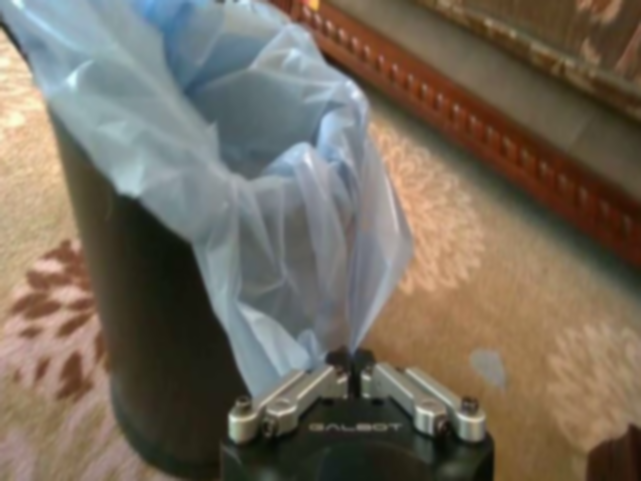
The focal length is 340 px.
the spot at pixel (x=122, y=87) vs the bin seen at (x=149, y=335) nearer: The spot at pixel (x=122, y=87).
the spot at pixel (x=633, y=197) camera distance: 613 millimeters.
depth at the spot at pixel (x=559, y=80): 617 millimeters.
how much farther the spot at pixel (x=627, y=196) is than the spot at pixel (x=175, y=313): 392 millimeters.
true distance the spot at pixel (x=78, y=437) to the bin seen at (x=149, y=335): 181 millimeters.
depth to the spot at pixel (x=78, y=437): 333 millimeters.
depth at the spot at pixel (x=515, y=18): 563 millimeters.
